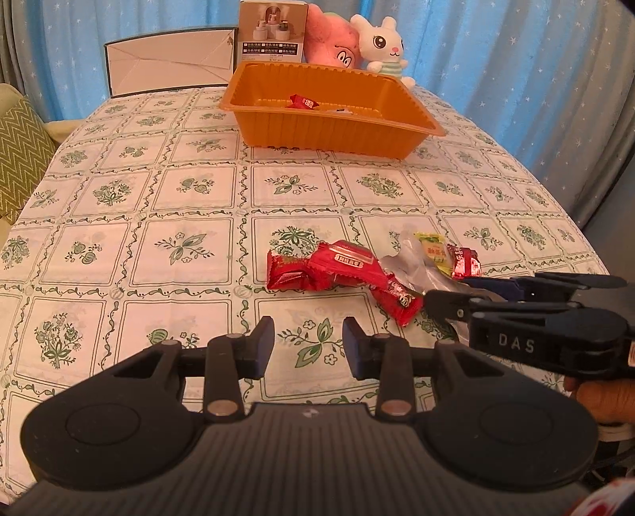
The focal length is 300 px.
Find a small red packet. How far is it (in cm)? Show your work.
Position in the image: (349, 264)
Edges: (308, 258), (380, 267)
Size in the image = √((380 - 308)² + (267 - 258)²) = 73 px
True size ≈ 4.9 cm
Distance from the camera = focal length · true size / size in the image = 300 · 4.9 / 73 = 20.1 cm
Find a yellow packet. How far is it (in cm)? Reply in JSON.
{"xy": [433, 242], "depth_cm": 26.0}
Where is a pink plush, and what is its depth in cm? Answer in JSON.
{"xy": [331, 42], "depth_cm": 50.9}
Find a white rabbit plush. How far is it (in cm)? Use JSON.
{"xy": [380, 43], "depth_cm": 48.8}
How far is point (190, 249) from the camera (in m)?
0.234
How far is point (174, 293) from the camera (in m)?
0.204
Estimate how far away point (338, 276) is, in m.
0.198
